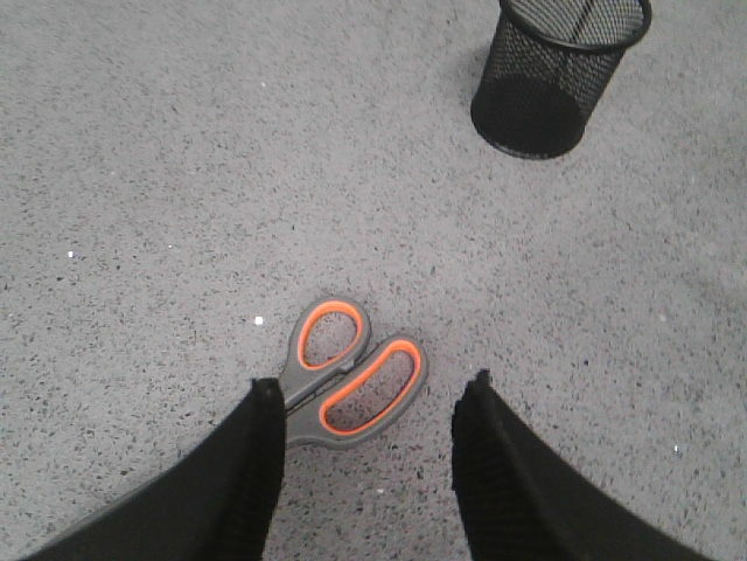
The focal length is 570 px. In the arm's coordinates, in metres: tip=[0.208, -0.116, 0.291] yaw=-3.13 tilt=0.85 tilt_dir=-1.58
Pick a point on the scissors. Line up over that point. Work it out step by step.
Scissors: at (315, 388)
Where the gripper would land: (347, 507)
Offset right in the image ≈ -0.019 m
Offset up in the image ≈ 0.054 m
Image right, in the arm's axes = (cos(yaw), sin(yaw)) = (cos(-3.13), sin(-3.13)) = (-1.000, -0.012)
Image up, in the arm's axes = (-sin(yaw), cos(yaw)) = (0.012, -1.000)
Move = offset right * image right + offset up * image up = -0.019 * (-1.000, -0.012) + 0.054 * (0.012, -1.000) = (0.020, -0.054) m
Target = tip + move = (0.208, -0.116) + (0.020, -0.054) = (0.228, -0.170) m
Length of the move = sqrt(0.020^2 + (-0.054)^2) = 0.058 m
Already lined up (within 0.02 m)? 0.058 >= 0.02, so no
